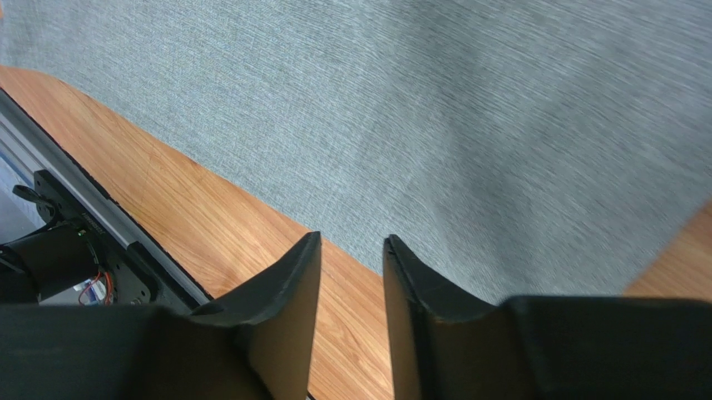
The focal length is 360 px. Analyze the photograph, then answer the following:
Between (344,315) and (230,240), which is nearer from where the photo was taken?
(344,315)

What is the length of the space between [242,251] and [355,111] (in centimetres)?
14.7

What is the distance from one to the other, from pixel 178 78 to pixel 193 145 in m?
0.05

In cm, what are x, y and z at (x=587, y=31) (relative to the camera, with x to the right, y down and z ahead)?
(8.5, -6.0, 12.8)

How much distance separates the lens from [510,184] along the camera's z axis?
0.522 ft

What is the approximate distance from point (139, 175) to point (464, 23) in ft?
0.94

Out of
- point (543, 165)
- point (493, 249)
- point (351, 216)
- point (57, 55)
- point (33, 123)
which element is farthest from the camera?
point (33, 123)

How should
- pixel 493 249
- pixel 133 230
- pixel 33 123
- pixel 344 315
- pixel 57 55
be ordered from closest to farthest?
1. pixel 493 249
2. pixel 344 315
3. pixel 57 55
4. pixel 133 230
5. pixel 33 123

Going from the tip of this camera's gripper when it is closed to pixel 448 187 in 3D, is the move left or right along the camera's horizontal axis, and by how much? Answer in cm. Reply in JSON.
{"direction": "right", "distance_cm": 4.7}

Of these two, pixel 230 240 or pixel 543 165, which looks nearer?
pixel 543 165

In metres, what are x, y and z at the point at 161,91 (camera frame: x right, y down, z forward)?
(-0.137, -0.077, 0.256)

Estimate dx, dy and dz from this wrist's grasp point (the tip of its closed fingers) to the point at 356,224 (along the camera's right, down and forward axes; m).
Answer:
(0.004, -0.002, 0.059)

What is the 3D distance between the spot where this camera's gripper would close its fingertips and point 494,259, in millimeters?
76

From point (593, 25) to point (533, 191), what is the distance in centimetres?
6.6

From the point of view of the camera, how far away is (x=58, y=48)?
304mm

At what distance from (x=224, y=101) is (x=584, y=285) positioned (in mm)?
222

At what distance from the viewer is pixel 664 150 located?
12.8 centimetres

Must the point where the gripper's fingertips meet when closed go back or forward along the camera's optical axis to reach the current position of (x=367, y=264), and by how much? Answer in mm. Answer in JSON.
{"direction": "forward", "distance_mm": 66}

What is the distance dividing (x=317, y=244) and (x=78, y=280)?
0.35 metres

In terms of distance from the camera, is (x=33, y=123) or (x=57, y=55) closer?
(x=57, y=55)

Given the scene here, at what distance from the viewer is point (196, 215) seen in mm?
286

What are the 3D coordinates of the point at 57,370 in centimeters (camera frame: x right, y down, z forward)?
(-2.6, 1.5, 3.1)

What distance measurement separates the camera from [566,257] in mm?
157

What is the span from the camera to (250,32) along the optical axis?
200 mm

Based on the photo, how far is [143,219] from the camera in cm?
33.1

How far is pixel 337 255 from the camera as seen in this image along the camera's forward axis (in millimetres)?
225

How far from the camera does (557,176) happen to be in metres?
0.15
